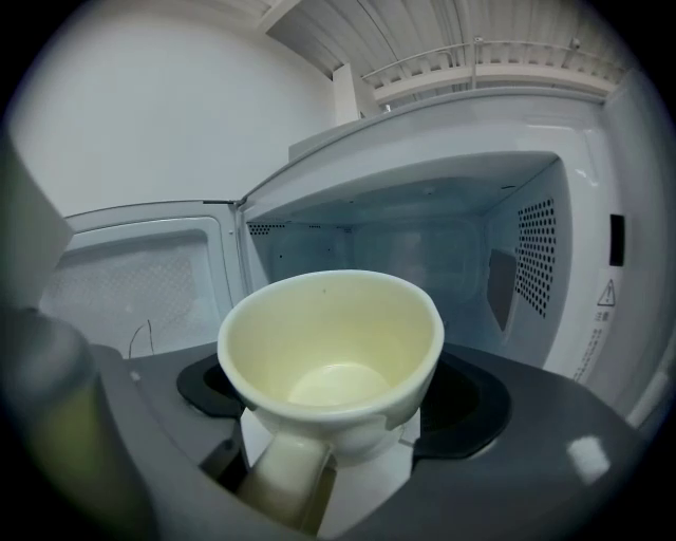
Which is nearer to the camera, would you say: the surface at (311, 243) or the surface at (290, 194)?

The surface at (290, 194) is closer to the camera.

The surface at (321, 149): less than 5.1 centimeters from camera?

No

How far off is the surface at (263, 271) from whoever took this picture in cm?

The depth is 19.2 centimeters.

